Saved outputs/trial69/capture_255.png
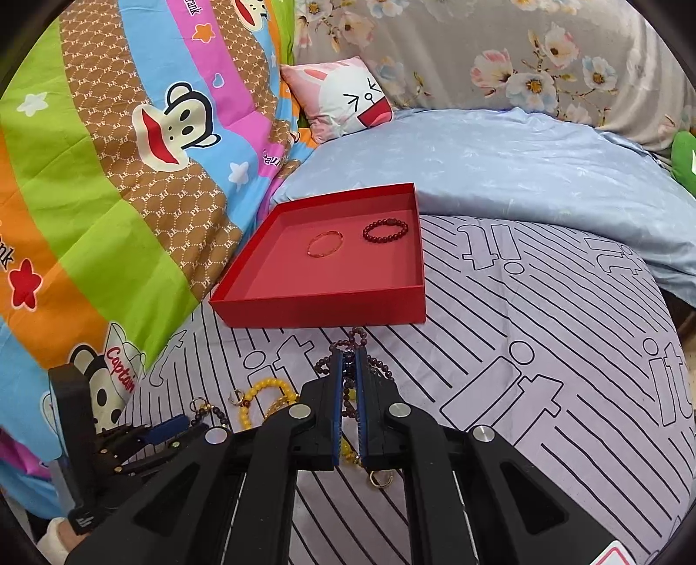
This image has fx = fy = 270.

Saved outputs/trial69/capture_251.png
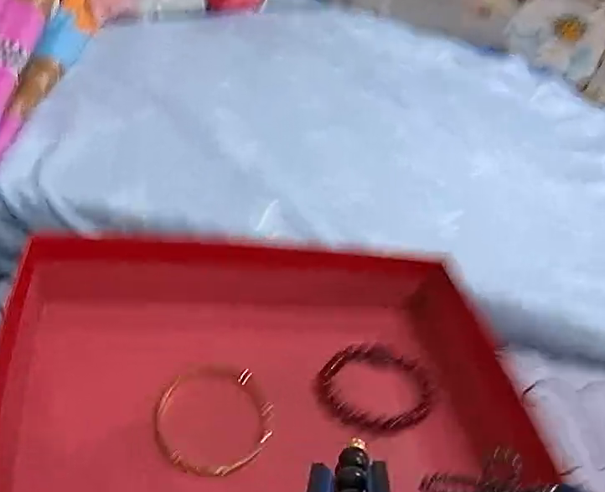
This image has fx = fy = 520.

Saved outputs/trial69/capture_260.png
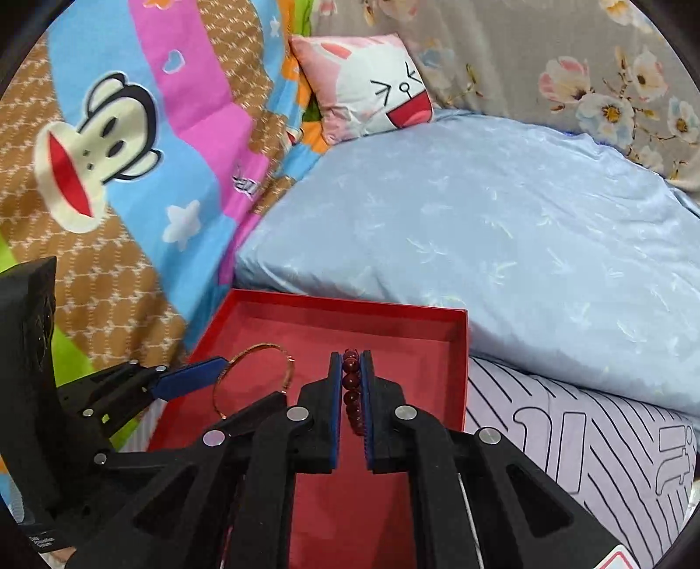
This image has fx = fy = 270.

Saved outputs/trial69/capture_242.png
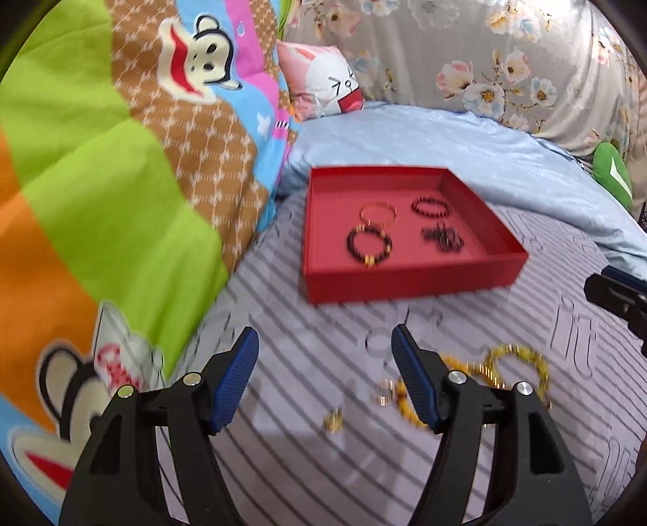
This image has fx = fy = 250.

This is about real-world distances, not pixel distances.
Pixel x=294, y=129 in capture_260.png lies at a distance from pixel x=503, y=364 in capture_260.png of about 55 centimeters.
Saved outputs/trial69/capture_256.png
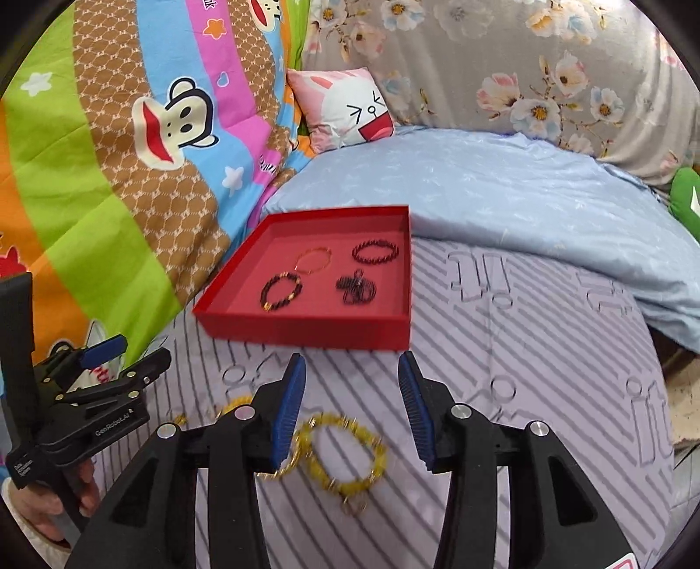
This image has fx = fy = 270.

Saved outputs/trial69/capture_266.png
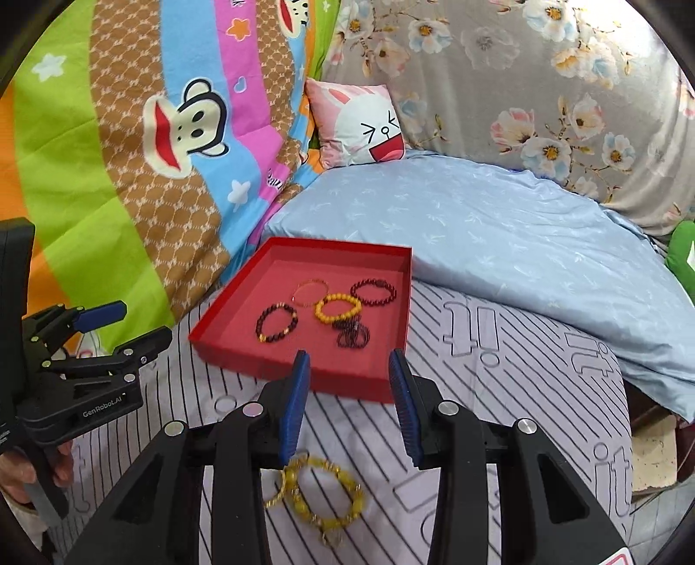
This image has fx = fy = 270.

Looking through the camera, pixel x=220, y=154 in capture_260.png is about 31 centimeters away.
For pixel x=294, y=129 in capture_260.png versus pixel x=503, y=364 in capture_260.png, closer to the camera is pixel x=503, y=364 in capture_260.png.
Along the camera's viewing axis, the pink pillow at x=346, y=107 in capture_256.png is 76 centimeters out.
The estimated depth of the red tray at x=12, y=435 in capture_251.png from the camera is 19 centimeters.
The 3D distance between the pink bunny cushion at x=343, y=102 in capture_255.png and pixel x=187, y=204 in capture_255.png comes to 67 centimeters.
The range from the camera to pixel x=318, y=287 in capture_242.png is 22 centimeters.
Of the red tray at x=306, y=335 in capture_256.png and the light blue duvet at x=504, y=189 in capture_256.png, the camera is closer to the red tray.
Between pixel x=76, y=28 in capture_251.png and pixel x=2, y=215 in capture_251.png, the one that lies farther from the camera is pixel x=76, y=28 in capture_251.png.
